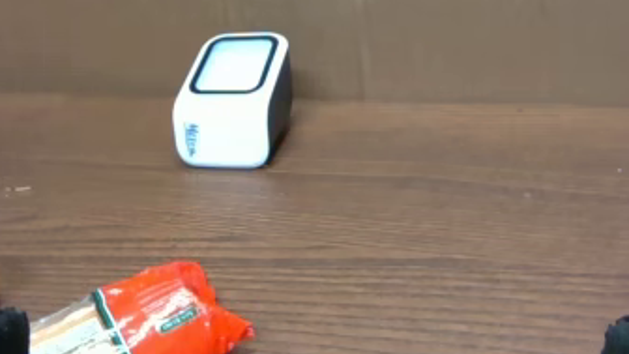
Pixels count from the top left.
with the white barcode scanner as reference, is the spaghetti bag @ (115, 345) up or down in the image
down
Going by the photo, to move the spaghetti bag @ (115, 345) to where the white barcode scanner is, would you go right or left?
right
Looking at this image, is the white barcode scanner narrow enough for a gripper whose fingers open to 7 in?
yes
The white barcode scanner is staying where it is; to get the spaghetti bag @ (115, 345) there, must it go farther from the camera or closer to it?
farther
